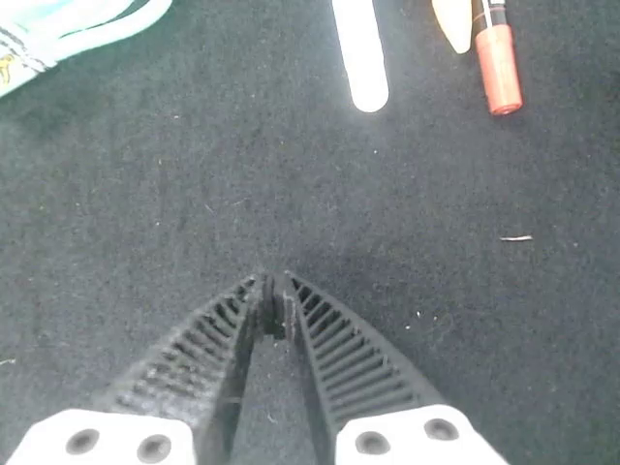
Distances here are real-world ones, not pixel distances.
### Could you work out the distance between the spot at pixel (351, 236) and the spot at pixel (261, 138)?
4 cm

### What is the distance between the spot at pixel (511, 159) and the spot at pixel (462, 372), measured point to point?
7 cm

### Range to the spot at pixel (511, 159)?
14 cm

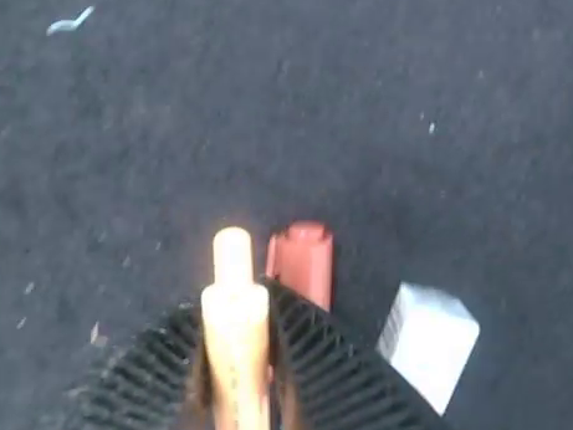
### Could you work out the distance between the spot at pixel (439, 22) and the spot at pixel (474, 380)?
9 cm

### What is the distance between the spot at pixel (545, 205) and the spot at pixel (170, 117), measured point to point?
9 cm

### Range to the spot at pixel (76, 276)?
13 cm

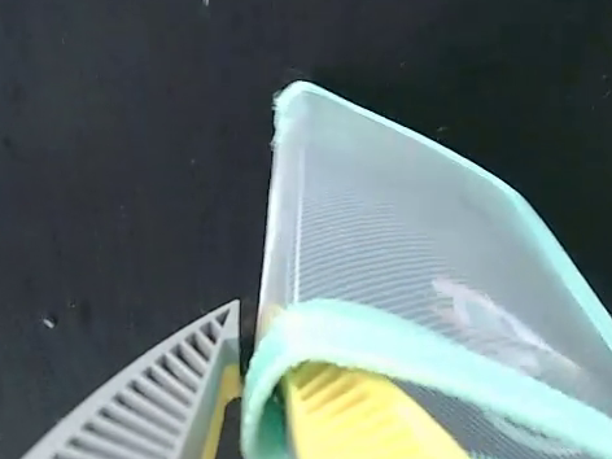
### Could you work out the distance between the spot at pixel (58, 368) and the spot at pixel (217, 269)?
9 cm

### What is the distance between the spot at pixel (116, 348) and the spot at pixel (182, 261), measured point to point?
5 cm

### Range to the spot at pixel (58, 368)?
29 cm

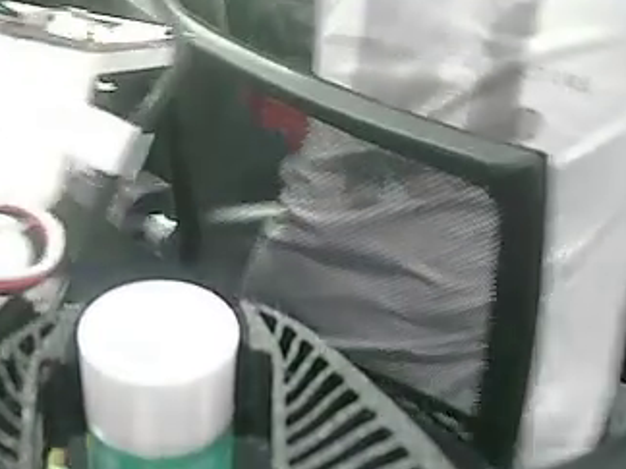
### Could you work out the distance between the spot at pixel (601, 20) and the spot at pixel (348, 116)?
24 cm

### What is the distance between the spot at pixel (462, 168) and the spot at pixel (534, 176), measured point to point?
4 cm

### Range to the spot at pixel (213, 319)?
12 cm

